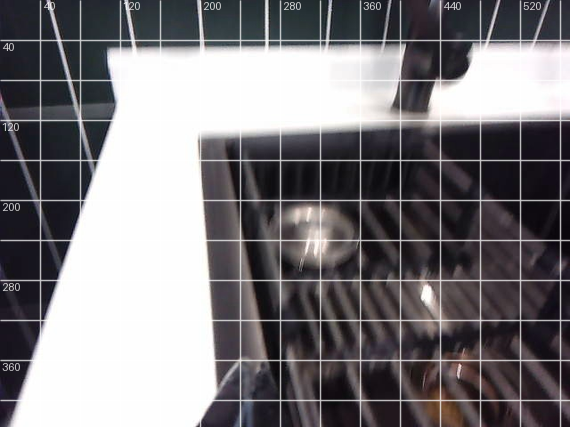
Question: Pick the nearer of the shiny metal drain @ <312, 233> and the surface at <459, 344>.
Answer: the surface at <459, 344>

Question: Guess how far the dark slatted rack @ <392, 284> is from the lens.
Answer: 34.5 centimetres

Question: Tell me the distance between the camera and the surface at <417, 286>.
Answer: 34.4 centimetres

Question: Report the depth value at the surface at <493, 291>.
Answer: 34.0 centimetres

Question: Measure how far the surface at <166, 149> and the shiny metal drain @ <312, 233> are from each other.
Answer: 16.5 centimetres

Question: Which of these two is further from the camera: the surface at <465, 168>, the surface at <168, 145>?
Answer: the surface at <465, 168>

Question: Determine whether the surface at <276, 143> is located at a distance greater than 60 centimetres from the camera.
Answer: no

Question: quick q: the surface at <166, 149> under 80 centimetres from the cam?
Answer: yes

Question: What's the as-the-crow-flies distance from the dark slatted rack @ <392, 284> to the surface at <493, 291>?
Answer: 8.3 centimetres

